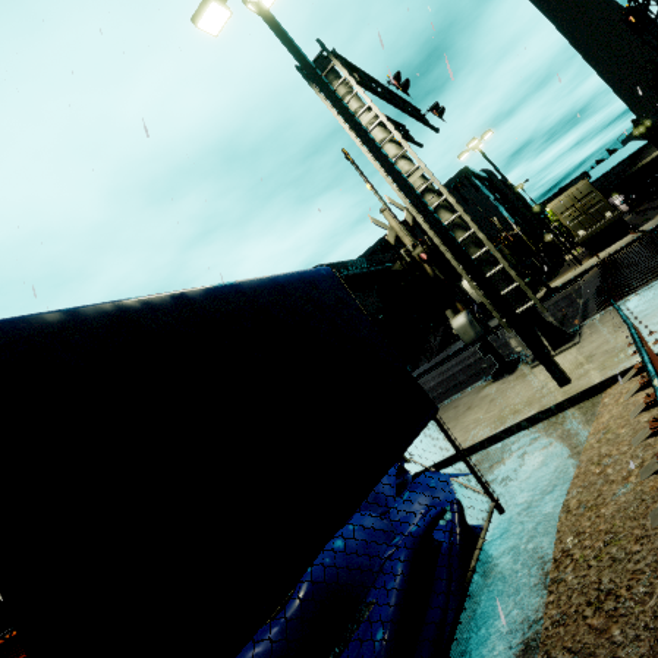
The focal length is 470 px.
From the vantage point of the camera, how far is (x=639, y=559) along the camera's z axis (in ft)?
10.6

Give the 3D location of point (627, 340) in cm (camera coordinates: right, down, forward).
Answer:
(460, 12, 794)

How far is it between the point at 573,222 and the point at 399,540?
98.2 feet

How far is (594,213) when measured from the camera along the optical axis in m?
30.0

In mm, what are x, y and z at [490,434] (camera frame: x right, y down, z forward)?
(2443, 1583, 7798)

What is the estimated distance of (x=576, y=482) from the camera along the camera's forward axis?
4952 mm

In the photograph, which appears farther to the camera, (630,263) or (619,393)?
(630,263)

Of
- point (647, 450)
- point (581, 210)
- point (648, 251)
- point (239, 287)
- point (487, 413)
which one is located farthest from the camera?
point (581, 210)

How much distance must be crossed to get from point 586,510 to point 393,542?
2393 millimetres

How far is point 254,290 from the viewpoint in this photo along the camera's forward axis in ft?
12.9

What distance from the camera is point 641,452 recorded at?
449 centimetres

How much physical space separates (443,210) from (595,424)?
20.0ft

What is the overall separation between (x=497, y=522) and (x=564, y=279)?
1016 inches

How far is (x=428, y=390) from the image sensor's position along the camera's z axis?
21340 millimetres

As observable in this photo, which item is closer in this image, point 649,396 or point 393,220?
point 649,396

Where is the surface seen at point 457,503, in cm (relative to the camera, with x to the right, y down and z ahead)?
(114, 156, 462)

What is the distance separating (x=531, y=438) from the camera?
6964 millimetres

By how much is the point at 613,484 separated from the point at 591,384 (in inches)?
117

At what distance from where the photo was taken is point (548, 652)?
3.11 meters

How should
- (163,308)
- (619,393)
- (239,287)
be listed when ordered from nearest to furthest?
1. (163,308)
2. (239,287)
3. (619,393)

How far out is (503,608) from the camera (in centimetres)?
385

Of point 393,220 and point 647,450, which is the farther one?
point 393,220

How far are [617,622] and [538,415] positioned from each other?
469 centimetres
